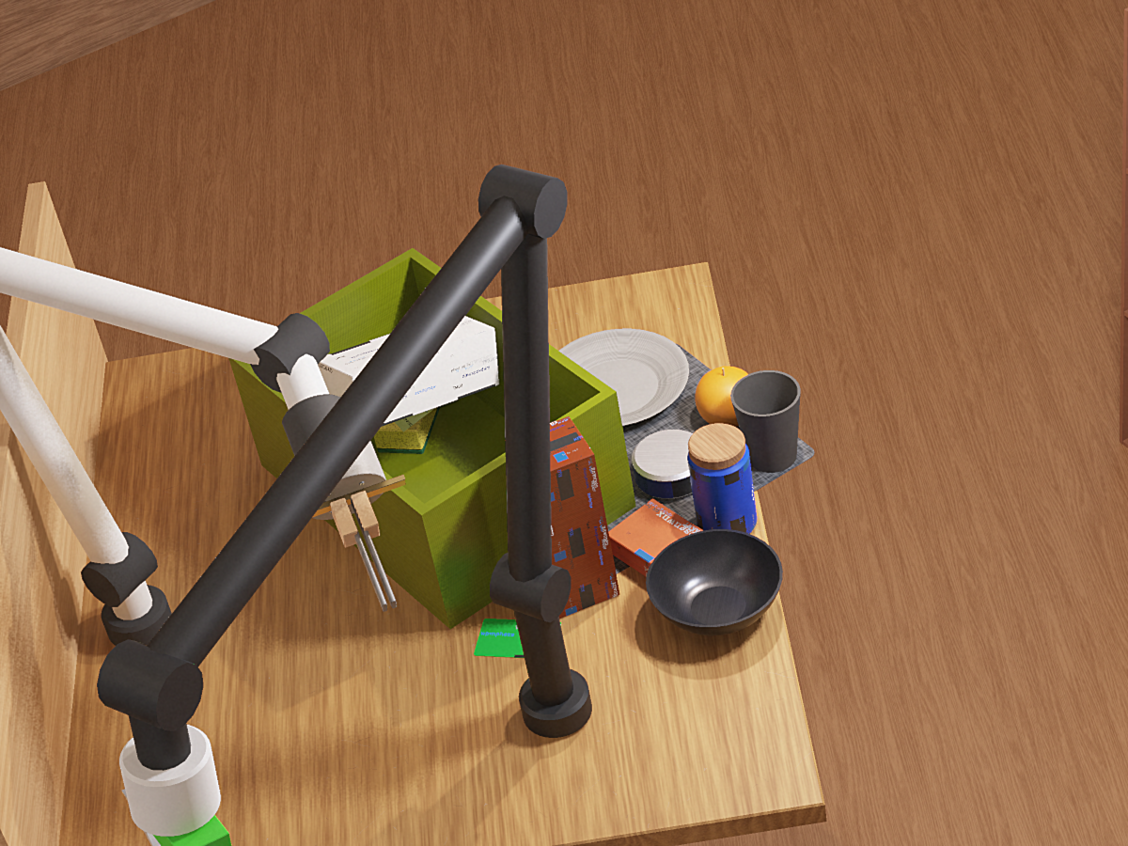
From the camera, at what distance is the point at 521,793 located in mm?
2387

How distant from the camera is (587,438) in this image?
2568 millimetres

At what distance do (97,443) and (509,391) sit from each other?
33.30 inches

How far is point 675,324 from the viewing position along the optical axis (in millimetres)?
2904

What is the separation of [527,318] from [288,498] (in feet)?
1.146

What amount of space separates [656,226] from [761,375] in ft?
5.235

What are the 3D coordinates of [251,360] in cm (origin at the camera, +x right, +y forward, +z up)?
(-31.2, 239.8, 6.2)

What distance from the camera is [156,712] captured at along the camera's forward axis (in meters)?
1.809

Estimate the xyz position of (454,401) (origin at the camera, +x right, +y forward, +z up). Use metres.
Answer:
(-0.130, 2.849, 0.025)

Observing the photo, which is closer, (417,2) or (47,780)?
(47,780)

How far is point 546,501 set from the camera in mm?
2278

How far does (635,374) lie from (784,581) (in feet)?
2.612

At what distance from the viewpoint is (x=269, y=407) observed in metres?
2.683

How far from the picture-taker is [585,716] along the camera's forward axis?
2433 millimetres

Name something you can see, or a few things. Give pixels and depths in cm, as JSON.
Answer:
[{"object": "box", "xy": [648, 535], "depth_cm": 259.4}, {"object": "cup", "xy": [768, 418], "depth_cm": 261.5}]

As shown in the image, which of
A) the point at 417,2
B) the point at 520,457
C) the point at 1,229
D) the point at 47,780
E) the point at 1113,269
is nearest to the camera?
the point at 520,457

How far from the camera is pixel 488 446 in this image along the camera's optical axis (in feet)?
9.124

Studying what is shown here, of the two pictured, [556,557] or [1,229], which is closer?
[556,557]
